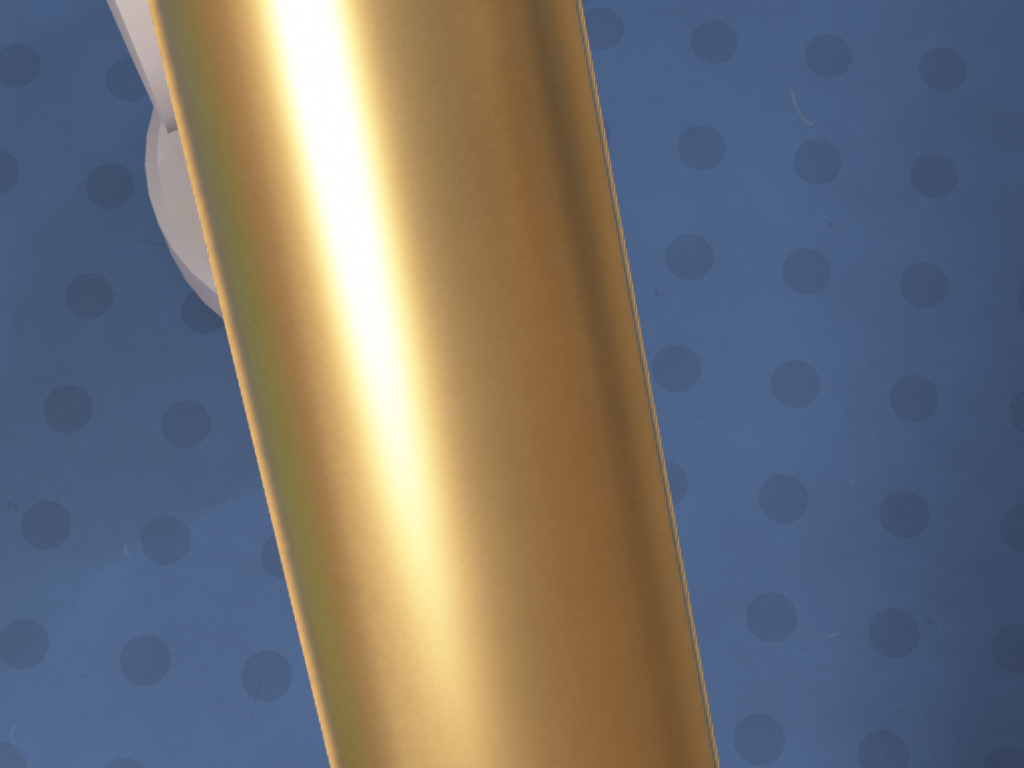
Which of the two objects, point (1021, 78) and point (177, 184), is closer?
point (177, 184)

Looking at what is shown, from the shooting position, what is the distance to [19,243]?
0.715m

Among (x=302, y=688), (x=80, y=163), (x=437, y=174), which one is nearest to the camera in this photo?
(x=437, y=174)

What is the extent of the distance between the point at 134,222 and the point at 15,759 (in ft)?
0.534

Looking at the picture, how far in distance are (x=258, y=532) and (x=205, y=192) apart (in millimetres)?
354

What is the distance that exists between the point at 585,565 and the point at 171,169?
14.25 inches

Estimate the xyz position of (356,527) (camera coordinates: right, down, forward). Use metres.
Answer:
(-0.023, 0.021, 0.347)

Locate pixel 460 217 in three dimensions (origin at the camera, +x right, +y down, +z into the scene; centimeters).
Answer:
(-0.7, -2.3, 33.0)

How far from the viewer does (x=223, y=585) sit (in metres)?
0.686

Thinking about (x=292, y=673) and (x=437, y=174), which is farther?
(x=292, y=673)

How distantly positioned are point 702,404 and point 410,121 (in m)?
0.385

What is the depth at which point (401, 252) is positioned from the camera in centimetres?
33.0

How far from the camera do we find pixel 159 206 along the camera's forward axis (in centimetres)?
68.4

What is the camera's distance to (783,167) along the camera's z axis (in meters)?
0.722

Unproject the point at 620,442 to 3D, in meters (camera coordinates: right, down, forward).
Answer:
(0.016, 0.009, 0.353)

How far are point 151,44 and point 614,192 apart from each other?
176 mm

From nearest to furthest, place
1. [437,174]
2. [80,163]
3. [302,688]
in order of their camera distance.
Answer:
[437,174] < [302,688] < [80,163]

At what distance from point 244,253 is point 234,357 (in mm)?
25

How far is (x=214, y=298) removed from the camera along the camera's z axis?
0.687 m

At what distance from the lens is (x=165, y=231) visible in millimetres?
683

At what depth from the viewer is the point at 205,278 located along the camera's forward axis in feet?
2.225

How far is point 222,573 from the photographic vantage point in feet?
2.255
